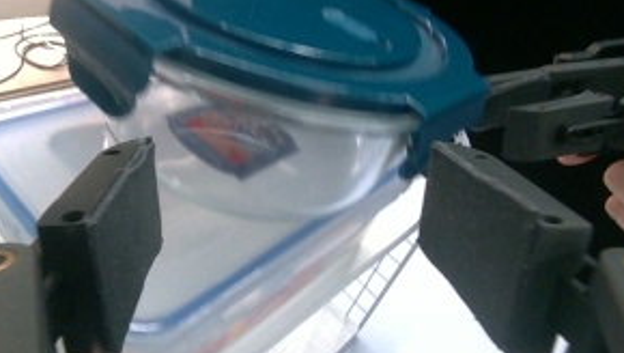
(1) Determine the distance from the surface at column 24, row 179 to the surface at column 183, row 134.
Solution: 0.06 metres.
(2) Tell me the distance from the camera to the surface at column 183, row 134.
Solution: 0.15 metres.
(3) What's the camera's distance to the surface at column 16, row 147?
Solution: 0.17 metres.
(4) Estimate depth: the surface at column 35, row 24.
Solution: 2.01 metres.
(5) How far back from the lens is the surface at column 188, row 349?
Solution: 0.15 metres.
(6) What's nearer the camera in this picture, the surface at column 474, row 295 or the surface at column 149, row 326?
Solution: The surface at column 474, row 295.
